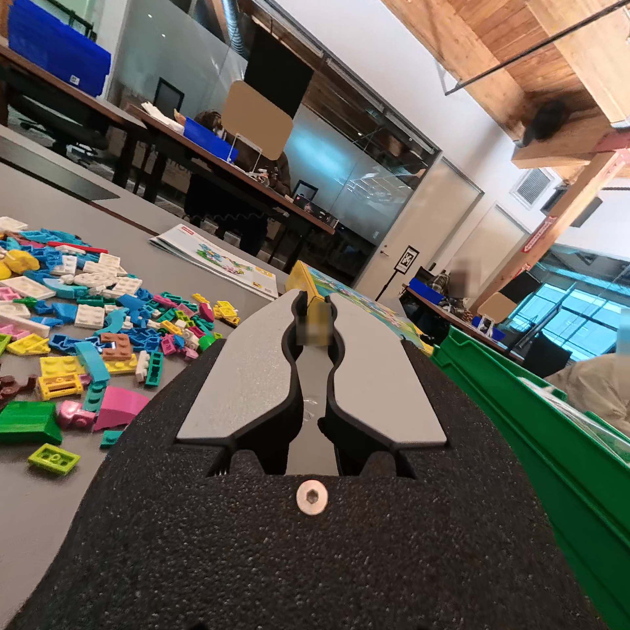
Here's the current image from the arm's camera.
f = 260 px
### How far off is the flat booklet seen at (218, 259) from whoever took this picture? (in centimetres) Leave out the unit.
45

### Tell me the distance from the viewpoint to the green bin seen at (545, 443). (in centimetres) Leave out the unit.
17

### I want to know how far point (522, 177) is from the camera. (in centimetres) Leave out the unit.
392

### What depth would a depth sensor at the camera report for point (563, 543)? (in centimetres) Leave out the unit.
15

### Give me the range from the camera to point (369, 241). (in centimetres) Leave out the unit.
408

### Need to know if point (20, 212) is further from the camera than point (443, 118). Return a boolean.
false

### Let me know the depth of point (322, 99). (in centimetres) Leave out the unit.
323

